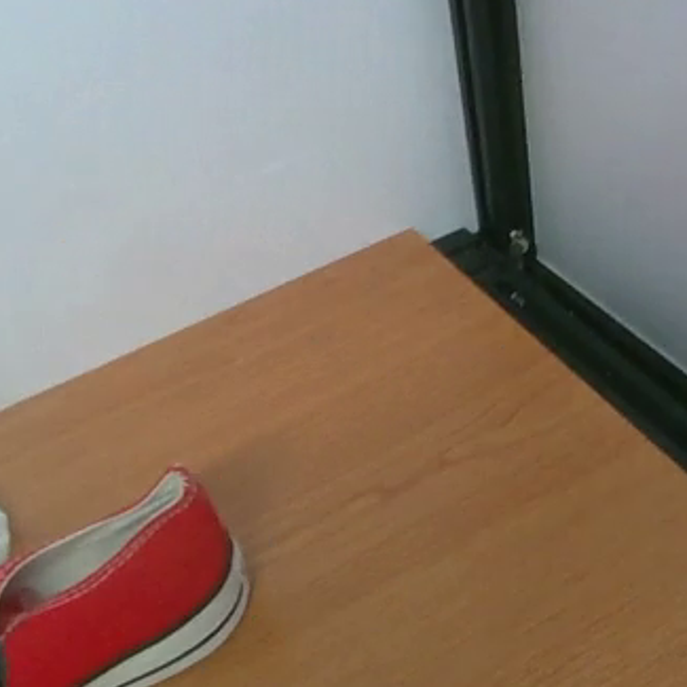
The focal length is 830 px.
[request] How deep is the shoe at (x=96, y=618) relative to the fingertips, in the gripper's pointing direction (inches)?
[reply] 6.3 inches.
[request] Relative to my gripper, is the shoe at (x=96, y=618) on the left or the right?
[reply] Left.
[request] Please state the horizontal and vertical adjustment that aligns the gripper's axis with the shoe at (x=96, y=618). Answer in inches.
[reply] Left 4.2 inches; down 6.1 inches.
